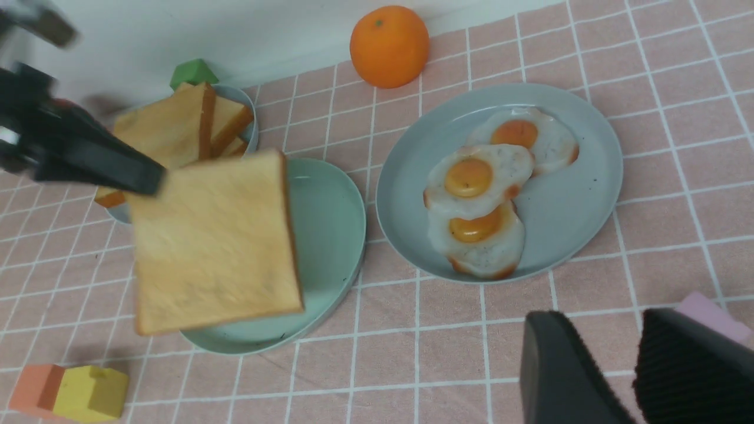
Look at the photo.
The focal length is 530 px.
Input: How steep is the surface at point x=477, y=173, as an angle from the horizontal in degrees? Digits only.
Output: 4
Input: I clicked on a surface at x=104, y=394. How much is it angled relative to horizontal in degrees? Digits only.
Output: 89
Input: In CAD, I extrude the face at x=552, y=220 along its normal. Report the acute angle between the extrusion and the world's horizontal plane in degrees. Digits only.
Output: 89
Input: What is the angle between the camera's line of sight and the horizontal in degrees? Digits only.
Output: 50
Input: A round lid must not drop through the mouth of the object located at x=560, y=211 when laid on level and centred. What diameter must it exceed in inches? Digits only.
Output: 6.9
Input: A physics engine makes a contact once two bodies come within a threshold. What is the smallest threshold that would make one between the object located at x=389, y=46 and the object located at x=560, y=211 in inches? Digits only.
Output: 2.3
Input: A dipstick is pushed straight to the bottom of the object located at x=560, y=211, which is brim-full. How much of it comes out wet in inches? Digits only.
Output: 0.6
